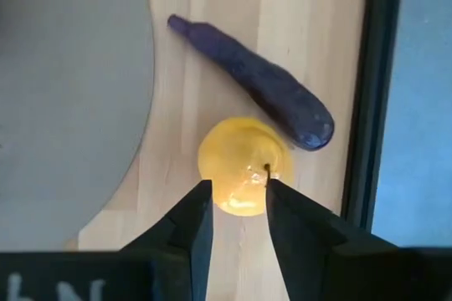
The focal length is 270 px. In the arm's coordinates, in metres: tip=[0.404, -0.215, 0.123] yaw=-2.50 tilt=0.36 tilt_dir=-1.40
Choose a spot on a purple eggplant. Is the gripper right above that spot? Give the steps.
Purple eggplant: pixel (264, 79)
Going straight down, the gripper lands at: (202, 169)
Offset right in the image ≈ 0.050 m
Offset up in the image ≈ 0.069 m
Image right, in the arm's axes = (cos(yaw), sin(yaw)) = (cos(-2.50), sin(-2.50)) = (-0.801, -0.598)
Image up, in the arm's axes = (-sin(yaw), cos(yaw)) = (0.598, -0.801)
Move = offset right × image right + offset up × image up = 0.050 × (-0.801, -0.598) + 0.069 × (0.598, -0.801) = (0.001, -0.085) m
Goal = tip + move = (0.404, -0.215) + (0.001, -0.085) = (0.405, -0.300) m
Length of the move = √(0.001² + (-0.085)²) = 0.085 m
Lined up (within 0.02 m)? 0.085 ≥ 0.02, so no
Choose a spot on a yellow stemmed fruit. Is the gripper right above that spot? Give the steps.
Yellow stemmed fruit: pixel (237, 163)
Going straight down, the gripper lands at: (202, 169)
Offset right in the image ≈ 0.018 m
Offset up in the image ≈ 0.007 m
Image right, in the arm's axes = (cos(yaw), sin(yaw)) = (cos(-2.50), sin(-2.50)) = (-0.801, -0.598)
Image up, in the arm's axes = (-sin(yaw), cos(yaw)) = (0.598, -0.801)
Move = offset right × image right + offset up × image up = 0.018 × (-0.801, -0.598) + 0.007 × (0.598, -0.801) = (-0.010, -0.016) m
Goal = tip + move = (0.404, -0.215) + (-0.010, -0.016) = (0.394, -0.231) m
Length of the move = √((-0.010)² + (-0.016)²) = 0.019 m
Lined up (within 0.02 m)? 0.019 < 0.02, so yes
